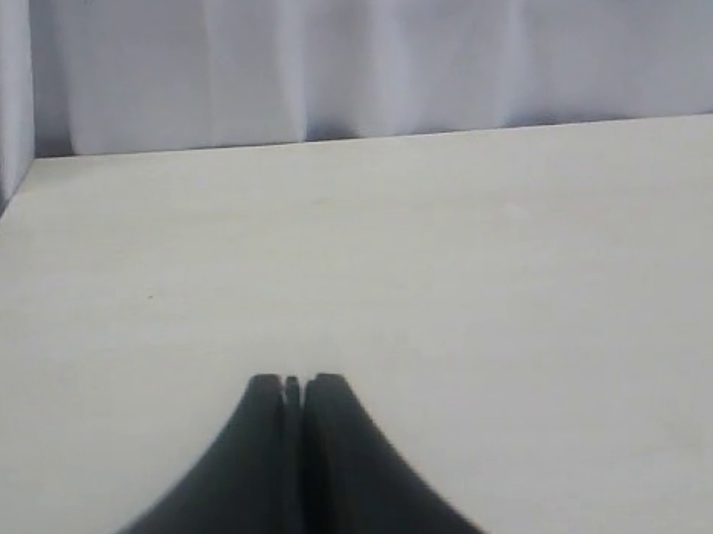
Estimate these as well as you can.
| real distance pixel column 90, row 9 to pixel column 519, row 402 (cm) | 46.0 |
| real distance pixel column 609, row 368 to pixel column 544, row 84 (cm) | 36.3 |
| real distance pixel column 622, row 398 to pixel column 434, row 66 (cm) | 38.2 |
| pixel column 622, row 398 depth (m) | 0.401 |
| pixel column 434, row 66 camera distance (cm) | 68.4 |
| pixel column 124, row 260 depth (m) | 0.519 |
